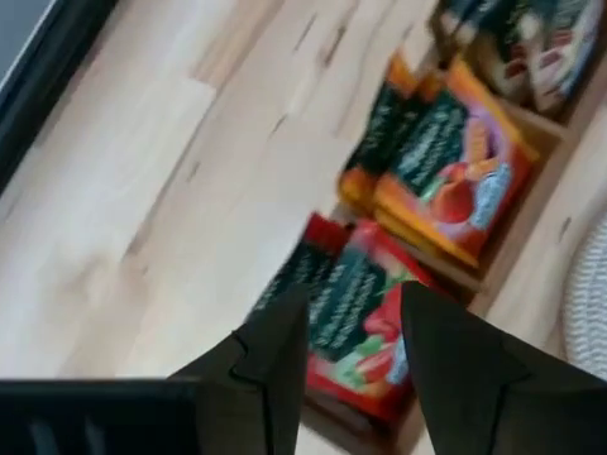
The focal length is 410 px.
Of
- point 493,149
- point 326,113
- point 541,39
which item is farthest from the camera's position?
point 326,113

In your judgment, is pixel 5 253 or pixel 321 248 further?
pixel 5 253

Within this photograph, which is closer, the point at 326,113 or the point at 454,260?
the point at 454,260

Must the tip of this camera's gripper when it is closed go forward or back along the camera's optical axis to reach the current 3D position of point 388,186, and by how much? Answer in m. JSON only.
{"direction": "forward", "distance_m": 0.050}

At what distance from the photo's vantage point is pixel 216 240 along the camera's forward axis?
24.0 centimetres

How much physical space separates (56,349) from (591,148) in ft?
1.06

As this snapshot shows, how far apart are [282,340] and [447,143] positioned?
0.402 ft

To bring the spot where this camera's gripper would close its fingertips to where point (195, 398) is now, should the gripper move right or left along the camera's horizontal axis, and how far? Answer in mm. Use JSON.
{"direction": "left", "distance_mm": 24}

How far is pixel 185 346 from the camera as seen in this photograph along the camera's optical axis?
23.4cm

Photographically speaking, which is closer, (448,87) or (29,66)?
(448,87)

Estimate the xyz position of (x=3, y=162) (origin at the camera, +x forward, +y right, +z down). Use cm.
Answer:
(26.1, -18.7, -4.0)

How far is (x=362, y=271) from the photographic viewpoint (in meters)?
0.16

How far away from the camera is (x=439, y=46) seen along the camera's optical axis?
17.1 centimetres

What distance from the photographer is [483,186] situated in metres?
0.18

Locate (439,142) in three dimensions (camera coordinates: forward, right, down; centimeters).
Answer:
(16.2, 5.5, -3.4)

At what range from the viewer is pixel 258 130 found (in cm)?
24.6

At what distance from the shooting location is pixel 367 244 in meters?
0.16

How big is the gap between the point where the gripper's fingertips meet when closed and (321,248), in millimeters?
59

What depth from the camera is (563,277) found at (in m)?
0.21

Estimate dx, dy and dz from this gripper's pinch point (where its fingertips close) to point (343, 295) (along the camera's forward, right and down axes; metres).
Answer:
(0.047, 0.001, 0.006)

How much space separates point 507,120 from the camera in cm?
17.8

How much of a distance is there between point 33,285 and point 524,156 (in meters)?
0.28

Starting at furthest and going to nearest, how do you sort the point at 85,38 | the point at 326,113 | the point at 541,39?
the point at 85,38 > the point at 326,113 > the point at 541,39

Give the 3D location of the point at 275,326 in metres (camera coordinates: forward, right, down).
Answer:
(0.079, -0.005, 0.019)

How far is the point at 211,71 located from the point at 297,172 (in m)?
0.09

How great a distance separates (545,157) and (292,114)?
137mm

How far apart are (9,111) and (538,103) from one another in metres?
0.29
